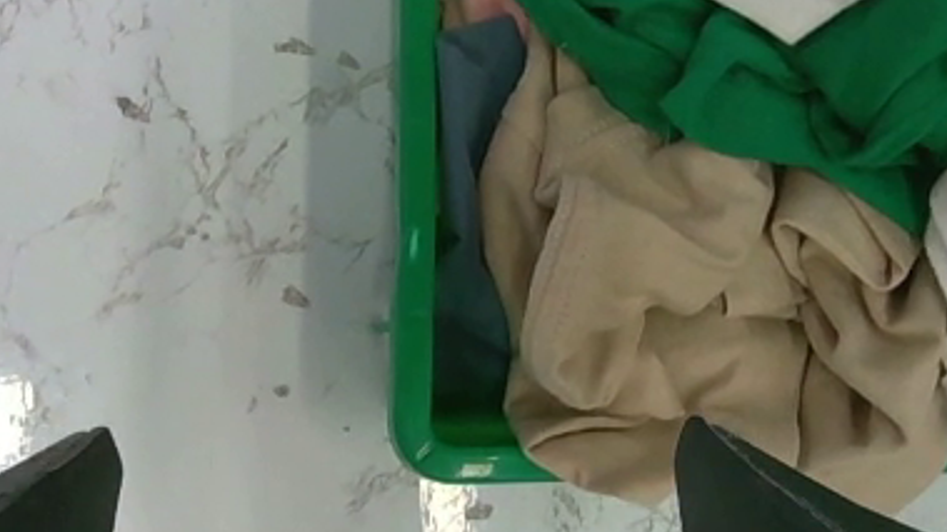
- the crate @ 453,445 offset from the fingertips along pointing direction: 3.3 in
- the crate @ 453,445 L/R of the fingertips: right
